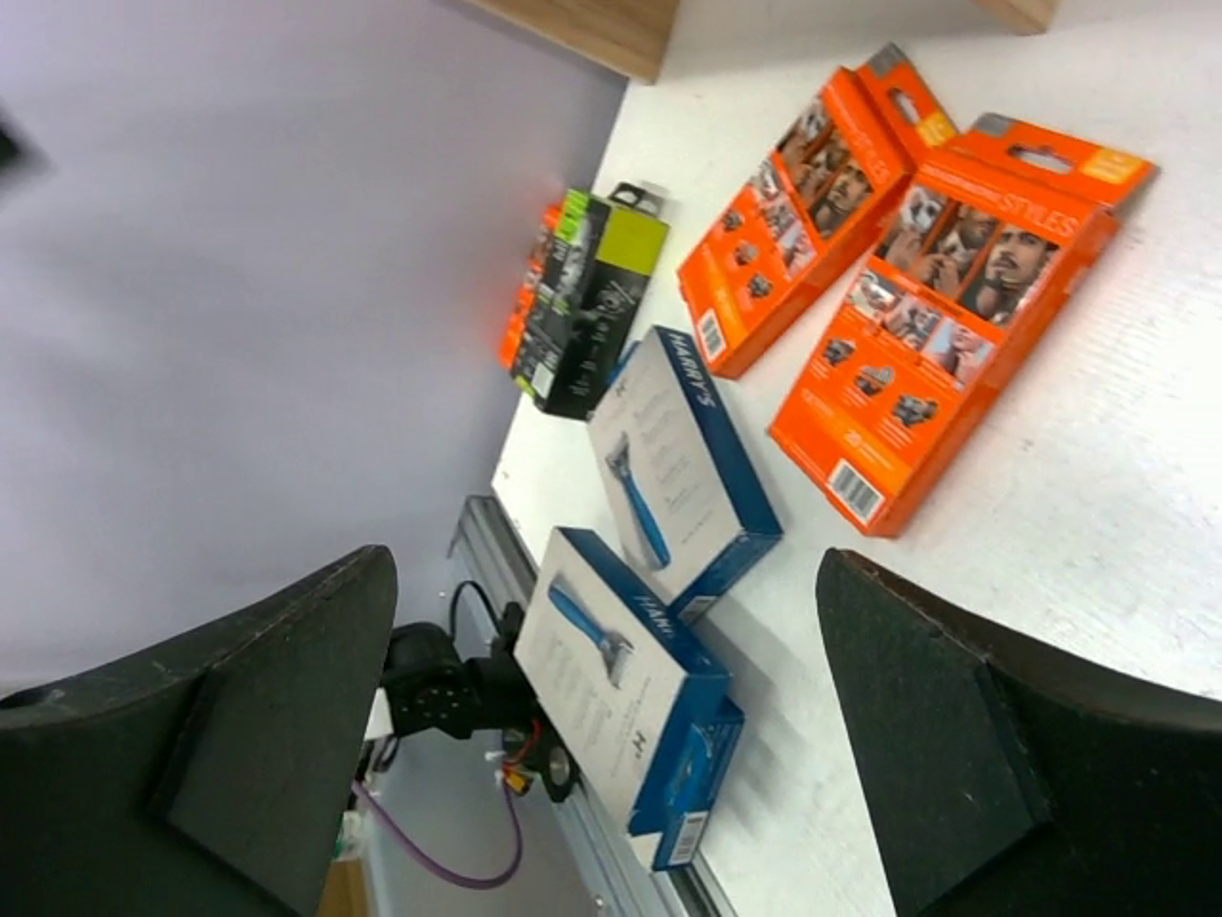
- Would a small pan to the right move the orange pack seen at (1012, 209) closer to the edge of the picture?
= no
- In a top-bottom mirrored copy of this photo, which side shows the orange pack seen at (1012, 209), left or right?
= right
- When rendering a z-buffer whose values increase with distance from the camera, which has the larger value, the orange pack seen at (1012, 209) or the blue razor seen at (617, 459)?
= the blue razor
- Cutting a taut straight cable from the camera to each object, which object, the blue razor seen at (617, 459) or the orange pack seen at (1012, 209), gets the shorter cable?
= the orange pack
